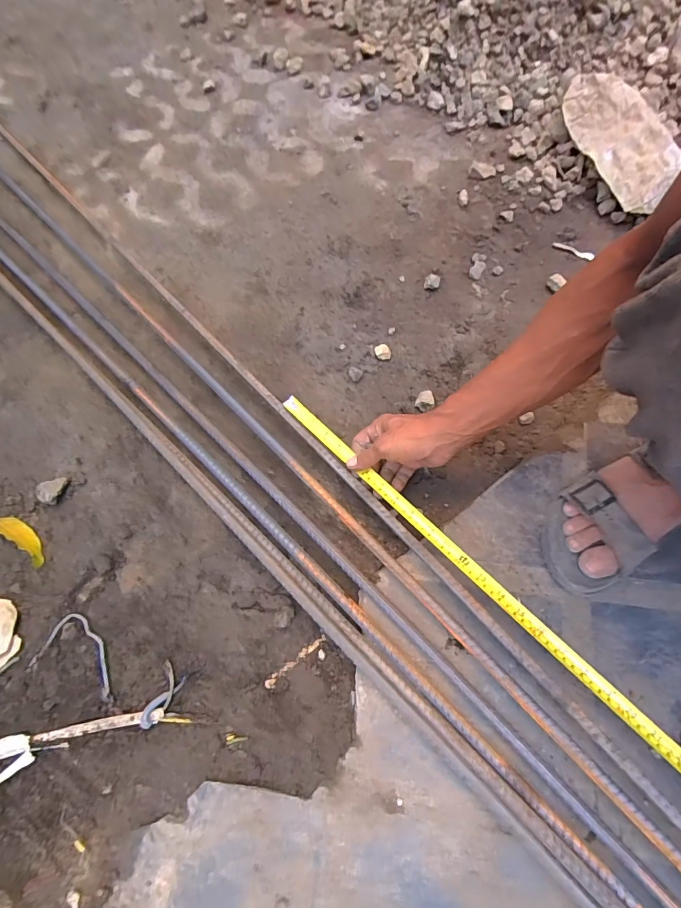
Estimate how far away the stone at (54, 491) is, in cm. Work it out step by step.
Edge pixels: (35, 488), (67, 488)
Actual size ≈ 4.2 cm
Apparent size = 67 − 35 = 32 px
Focal length ≈ 410 px
Distance from the camera = focal length × actual size / apparent size = 410 × 4.2 / 32 = 53.8 cm
